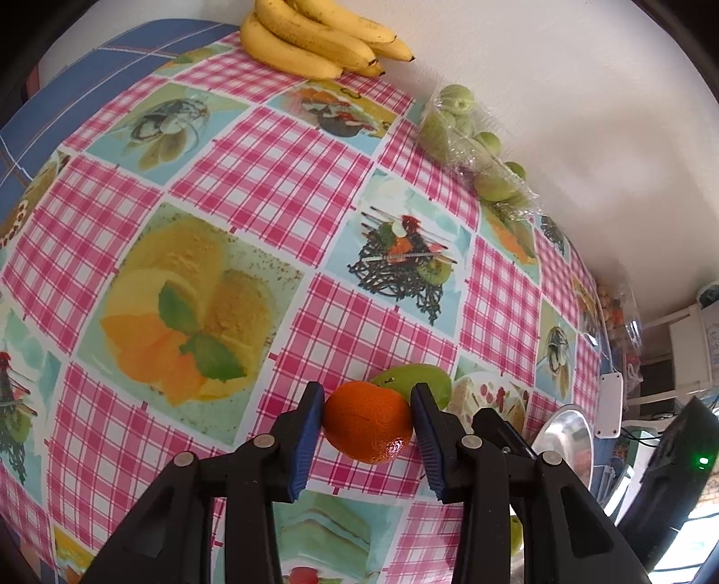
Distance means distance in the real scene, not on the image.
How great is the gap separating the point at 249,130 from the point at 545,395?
0.402 metres

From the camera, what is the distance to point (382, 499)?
6.15 inches

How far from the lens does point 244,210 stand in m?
0.163

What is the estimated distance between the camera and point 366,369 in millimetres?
175

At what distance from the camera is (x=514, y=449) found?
0.125m

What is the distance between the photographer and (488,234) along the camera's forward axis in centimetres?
27.1

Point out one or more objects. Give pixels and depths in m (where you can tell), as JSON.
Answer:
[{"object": "mandarin", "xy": [368, 421], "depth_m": 0.101}, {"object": "green apple", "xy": [417, 380]}]

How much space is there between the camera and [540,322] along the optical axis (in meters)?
0.283

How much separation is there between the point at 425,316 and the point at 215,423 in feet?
0.528

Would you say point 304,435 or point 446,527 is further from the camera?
point 446,527

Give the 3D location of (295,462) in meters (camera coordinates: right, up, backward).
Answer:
(-0.020, -0.042, -0.070)

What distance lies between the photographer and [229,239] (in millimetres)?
155

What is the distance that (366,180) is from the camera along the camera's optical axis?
0.705ft

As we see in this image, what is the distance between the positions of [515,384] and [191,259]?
290mm

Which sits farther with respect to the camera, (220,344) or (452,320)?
(452,320)

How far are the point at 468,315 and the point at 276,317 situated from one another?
159mm

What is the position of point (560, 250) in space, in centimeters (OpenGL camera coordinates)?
(33.4, 11.2, -37.6)

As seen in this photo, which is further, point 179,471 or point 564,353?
point 564,353
